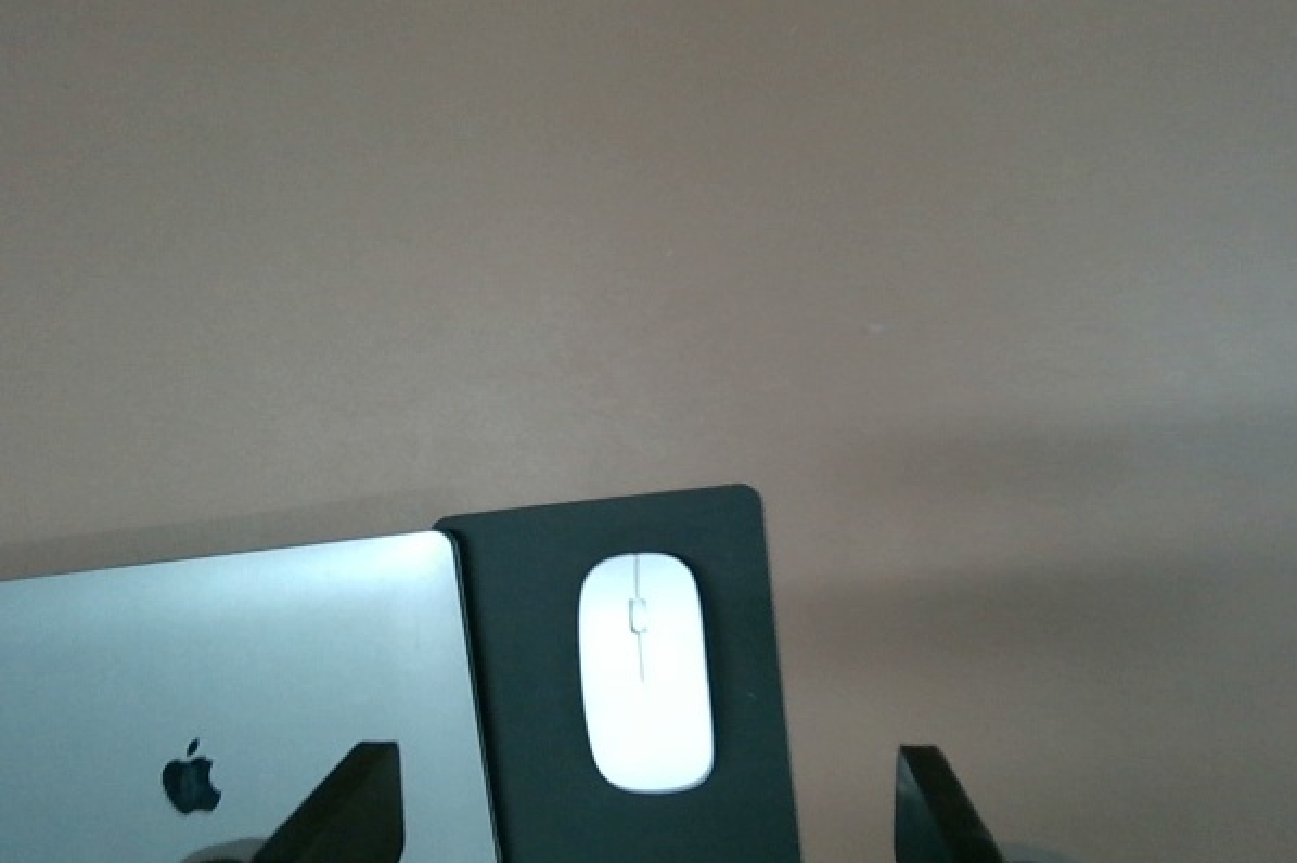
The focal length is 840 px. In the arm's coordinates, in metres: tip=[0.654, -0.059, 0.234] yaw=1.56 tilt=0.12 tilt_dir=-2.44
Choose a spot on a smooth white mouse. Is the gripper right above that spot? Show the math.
Smooth white mouse: pixel (643, 662)
Where the gripper would land: (721, 604)
Error right in the image: about -0.037 m
Error up in the image: about -0.026 m
Image right, in the arm's axes = (cos(yaw), sin(yaw)) = (cos(1.56), sin(1.56)) = (0.011, 1.000)
Image up, in the arm's axes = (-sin(yaw), cos(yaw)) = (-1.000, 0.011)
Move = error right * image right + error up * image up = -0.037 * (0.011, 1.000) + (-0.026) * (-1.000, 0.011) = (0.026, -0.037) m
Target = tip + move = (0.654, -0.059) + (0.026, -0.037) = (0.680, -0.096) m
Length of the move = sqrt(0.026^2 + (-0.037)^2) = 0.045 m
Lined up (within 0.02 m)? 0.045 >= 0.02, so no
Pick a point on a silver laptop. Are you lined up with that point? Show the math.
Silver laptop: pixel (181, 699)
Where the gripper would land: (721, 604)
Error right in the image: about -0.269 m
Error up in the image: about -0.044 m
Image right, in the arm's axes = (cos(yaw), sin(yaw)) = (cos(1.56), sin(1.56)) = (0.011, 1.000)
Image up, in the arm's axes = (-sin(yaw), cos(yaw)) = (-1.000, 0.011)
Move = error right * image right + error up * image up = -0.269 * (0.011, 1.000) + (-0.044) * (-1.000, 0.011) = (0.041, -0.269) m
Target = tip + move = (0.654, -0.059) + (0.041, -0.269) = (0.695, -0.328) m
Length of the move = sqrt(0.041^2 + (-0.269)^2) = 0.272 m
Lined up (within 0.02 m)? 0.272 >= 0.02, so no
